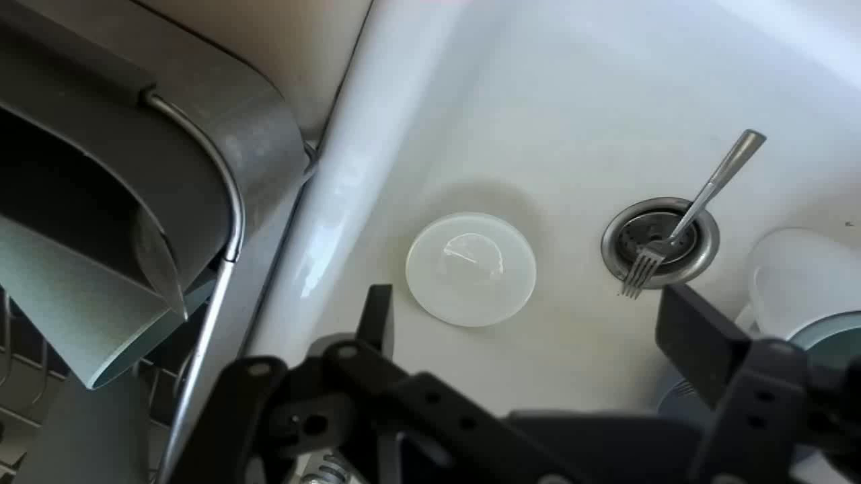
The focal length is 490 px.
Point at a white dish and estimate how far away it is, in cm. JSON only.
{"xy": [471, 269], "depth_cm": 53.6}
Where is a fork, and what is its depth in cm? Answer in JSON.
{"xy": [699, 202], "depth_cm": 47.9}
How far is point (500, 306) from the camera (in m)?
0.54
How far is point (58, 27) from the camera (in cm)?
19.1
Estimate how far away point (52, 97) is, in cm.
16.5
